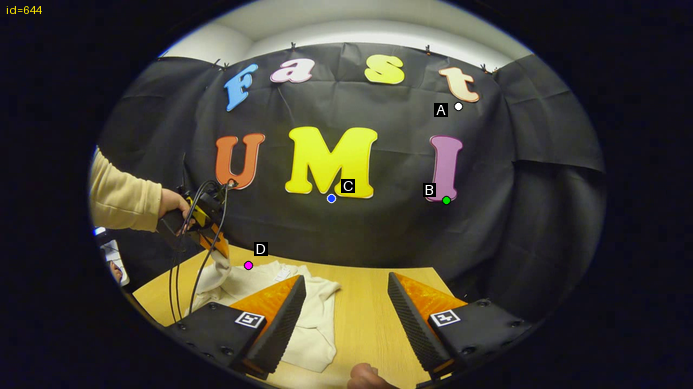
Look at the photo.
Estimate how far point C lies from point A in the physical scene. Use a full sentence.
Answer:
The straight-line distance between point A and point C is 78.5 cm.
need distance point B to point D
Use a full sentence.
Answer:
The straight-line distance between point B and point D is 92.1 cm.
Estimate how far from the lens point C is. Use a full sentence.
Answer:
The camera is separated from point C by 69.6 cm.
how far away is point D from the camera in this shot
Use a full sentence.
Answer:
The camera depth at point D is 62.5 cm.
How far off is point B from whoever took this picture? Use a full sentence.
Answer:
Measured from the camera, point B is 66.4 cm away.
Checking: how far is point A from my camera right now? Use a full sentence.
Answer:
Point A appears at a camera distance of 58.8 cm.
